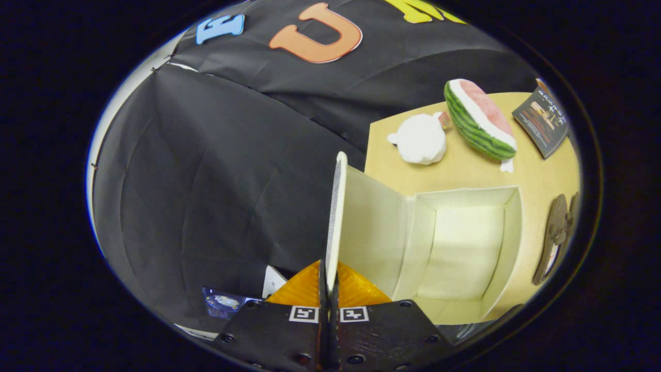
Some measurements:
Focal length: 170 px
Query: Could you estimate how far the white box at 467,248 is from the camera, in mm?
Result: About 258 millimetres from the camera.
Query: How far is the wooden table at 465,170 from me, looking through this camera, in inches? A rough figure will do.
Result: The wooden table at 465,170 sits about 13 inches away.
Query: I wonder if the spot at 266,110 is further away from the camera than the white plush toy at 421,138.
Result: yes
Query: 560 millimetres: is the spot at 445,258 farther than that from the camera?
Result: no
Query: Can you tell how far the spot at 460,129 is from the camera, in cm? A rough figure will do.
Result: The camera is 30 centimetres from the spot at 460,129.
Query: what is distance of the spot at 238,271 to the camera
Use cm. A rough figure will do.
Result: That's 75 centimetres.
